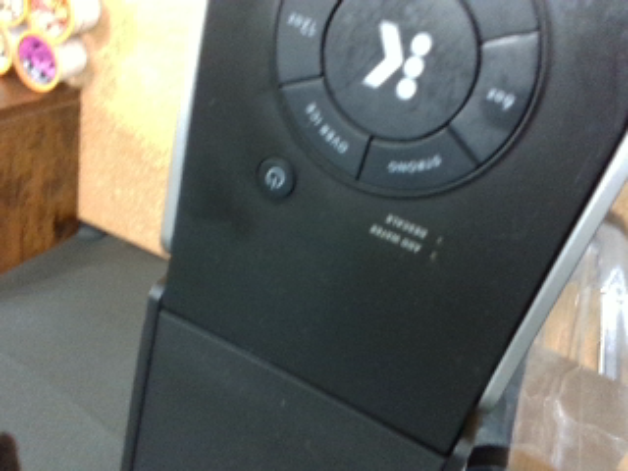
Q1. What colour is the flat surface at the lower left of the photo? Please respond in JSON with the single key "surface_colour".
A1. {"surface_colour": "grey"}

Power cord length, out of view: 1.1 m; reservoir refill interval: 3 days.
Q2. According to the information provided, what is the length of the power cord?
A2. 1.1 m

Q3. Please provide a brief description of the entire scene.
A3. A black coffee machine with silver-toned edges fills most of the view, and its button labels appear upside down. Several small pods with colourful lids rest on a brown wooden object at the upper left, in front of a tan background. A clear, shiny object is partly visible at the right.

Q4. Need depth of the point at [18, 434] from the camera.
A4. 0.405 m or so.

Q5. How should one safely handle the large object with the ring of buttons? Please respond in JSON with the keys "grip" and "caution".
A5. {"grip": "Support the main body firmly from both sides", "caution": "Avoid pressing the buttons, and make sure it is switched off and cool before moving it"}

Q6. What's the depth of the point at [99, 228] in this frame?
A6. Close to 0.641 m.

